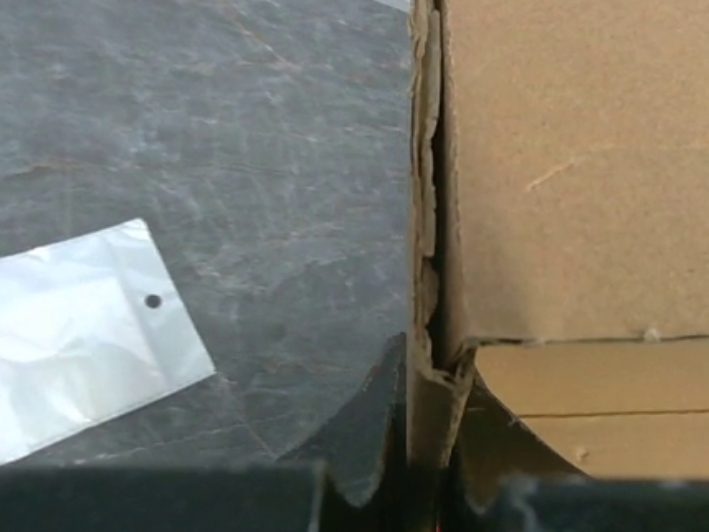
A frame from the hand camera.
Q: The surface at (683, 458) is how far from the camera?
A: 22.0 centimetres
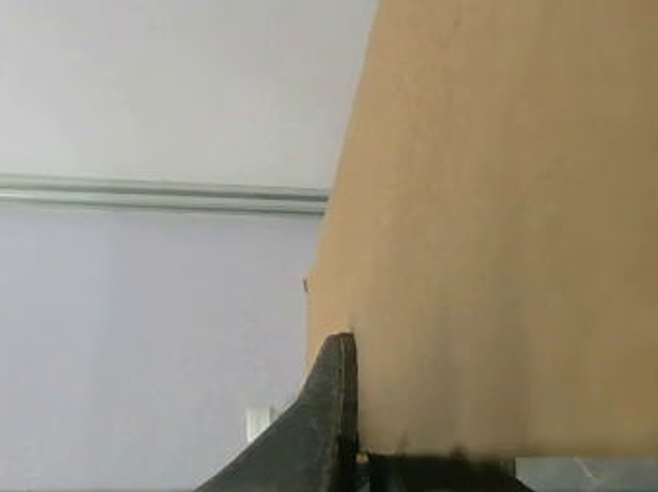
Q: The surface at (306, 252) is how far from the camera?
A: 100.0 centimetres
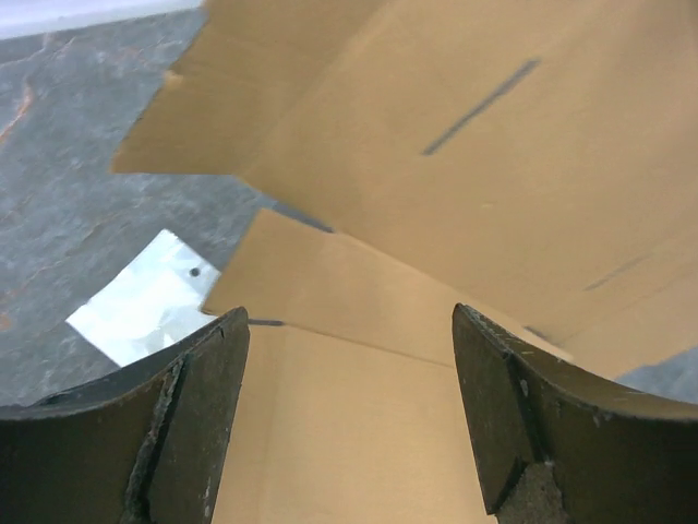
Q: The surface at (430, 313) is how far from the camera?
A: 31.6 centimetres
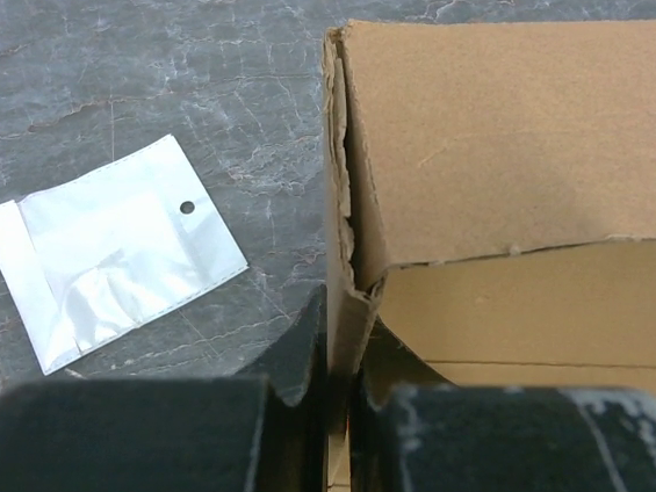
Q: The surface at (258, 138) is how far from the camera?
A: 28.2 centimetres
